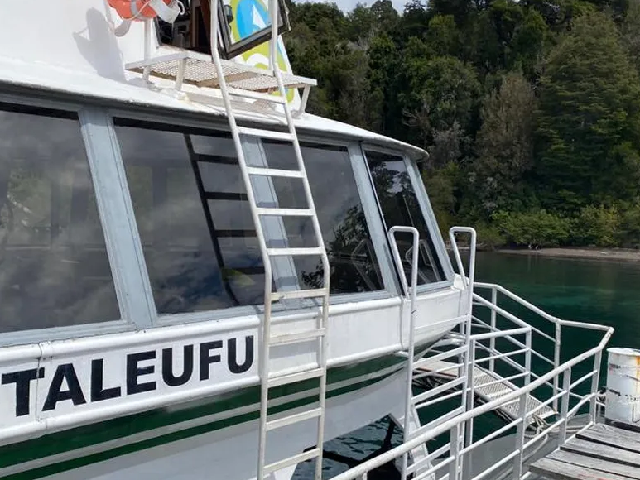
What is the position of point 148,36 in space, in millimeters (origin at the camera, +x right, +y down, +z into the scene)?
(-1056, -1261, 4730)

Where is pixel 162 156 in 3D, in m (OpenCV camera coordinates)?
(-0.90, -0.48, 4.33)

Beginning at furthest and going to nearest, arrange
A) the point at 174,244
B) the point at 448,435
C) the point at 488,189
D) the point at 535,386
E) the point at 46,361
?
the point at 488,189
the point at 448,435
the point at 535,386
the point at 174,244
the point at 46,361

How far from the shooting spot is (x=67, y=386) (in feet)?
11.4

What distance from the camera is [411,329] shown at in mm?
5143

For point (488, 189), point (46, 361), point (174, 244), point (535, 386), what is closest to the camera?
point (46, 361)

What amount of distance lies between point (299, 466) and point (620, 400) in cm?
427

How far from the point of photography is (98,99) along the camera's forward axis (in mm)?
3970

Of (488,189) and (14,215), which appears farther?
(488,189)

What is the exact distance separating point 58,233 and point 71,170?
339 millimetres

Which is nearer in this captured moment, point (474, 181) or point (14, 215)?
point (14, 215)

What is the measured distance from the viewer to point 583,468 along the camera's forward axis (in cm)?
518

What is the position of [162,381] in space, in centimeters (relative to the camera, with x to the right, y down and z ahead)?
(-80, 73, 380)

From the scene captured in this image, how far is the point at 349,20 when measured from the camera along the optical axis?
68.9m

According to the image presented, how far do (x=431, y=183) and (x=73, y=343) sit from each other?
50.8 m

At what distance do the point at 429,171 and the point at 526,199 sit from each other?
7.54m

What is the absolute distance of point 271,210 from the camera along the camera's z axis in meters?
4.23

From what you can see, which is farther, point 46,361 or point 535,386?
point 535,386

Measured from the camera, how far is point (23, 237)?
375cm

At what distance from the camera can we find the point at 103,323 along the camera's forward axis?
12.2 ft

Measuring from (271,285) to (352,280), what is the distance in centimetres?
103

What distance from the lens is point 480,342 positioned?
520 inches

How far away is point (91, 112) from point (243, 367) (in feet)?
5.22
